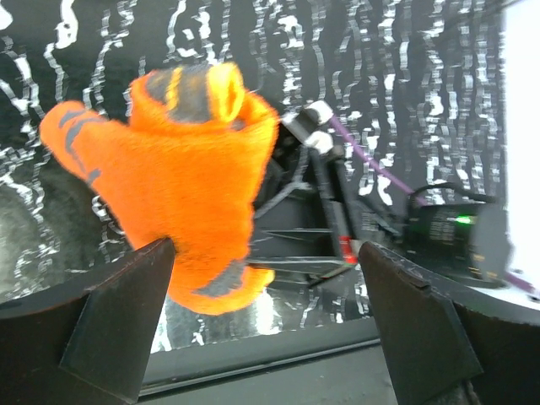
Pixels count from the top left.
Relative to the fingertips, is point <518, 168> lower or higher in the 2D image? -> higher
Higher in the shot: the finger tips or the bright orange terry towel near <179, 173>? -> the bright orange terry towel near <179, 173>
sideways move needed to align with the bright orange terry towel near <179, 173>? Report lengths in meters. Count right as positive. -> -0.035
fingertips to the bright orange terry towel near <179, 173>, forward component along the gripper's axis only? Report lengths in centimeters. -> 1.4
